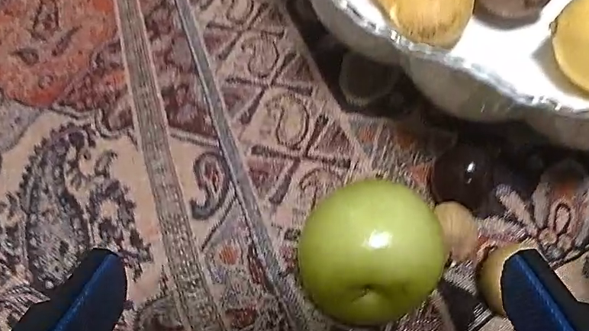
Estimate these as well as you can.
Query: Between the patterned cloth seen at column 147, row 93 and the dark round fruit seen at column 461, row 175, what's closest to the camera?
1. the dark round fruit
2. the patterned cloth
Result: 1
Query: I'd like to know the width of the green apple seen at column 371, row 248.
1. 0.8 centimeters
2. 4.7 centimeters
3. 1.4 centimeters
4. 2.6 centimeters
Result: 2
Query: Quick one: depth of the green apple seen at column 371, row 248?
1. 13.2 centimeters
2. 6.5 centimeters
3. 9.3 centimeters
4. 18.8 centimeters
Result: 1
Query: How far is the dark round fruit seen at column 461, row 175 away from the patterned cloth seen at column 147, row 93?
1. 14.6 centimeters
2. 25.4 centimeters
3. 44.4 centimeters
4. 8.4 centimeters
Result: 1
